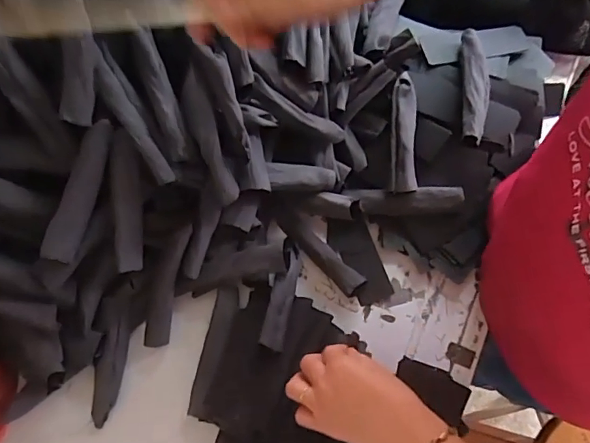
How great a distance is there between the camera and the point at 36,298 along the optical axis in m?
0.51

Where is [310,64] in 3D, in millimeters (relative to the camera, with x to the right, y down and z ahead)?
(17, -175, 533)

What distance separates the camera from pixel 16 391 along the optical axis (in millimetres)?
548

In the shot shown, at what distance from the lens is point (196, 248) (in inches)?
21.44

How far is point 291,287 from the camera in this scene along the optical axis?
0.56 metres

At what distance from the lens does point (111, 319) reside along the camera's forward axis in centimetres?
57.9

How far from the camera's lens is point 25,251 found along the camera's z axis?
0.51 m

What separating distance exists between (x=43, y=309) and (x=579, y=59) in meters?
0.76

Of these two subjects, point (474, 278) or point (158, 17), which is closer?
point (158, 17)

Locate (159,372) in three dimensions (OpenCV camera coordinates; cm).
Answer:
(-16.0, 17.8, 56.6)

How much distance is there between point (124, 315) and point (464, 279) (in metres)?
0.41

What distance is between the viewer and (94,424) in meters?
0.54

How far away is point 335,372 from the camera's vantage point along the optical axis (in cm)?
43.7

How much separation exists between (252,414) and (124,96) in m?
0.35

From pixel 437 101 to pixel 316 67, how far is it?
177mm

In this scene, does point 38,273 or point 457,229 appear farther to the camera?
point 457,229

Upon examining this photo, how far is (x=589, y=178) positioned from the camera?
0.32 meters

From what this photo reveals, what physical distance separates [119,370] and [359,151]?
1.270 ft

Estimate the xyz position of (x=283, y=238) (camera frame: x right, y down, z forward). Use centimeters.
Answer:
(-1.5, 2.1, 61.5)

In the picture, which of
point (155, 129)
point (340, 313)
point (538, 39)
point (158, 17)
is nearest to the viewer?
point (158, 17)

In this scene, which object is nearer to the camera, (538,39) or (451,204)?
(451,204)

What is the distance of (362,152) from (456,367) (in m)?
0.28

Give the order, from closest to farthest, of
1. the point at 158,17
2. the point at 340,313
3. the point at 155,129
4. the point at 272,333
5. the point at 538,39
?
the point at 158,17 → the point at 155,129 → the point at 272,333 → the point at 340,313 → the point at 538,39
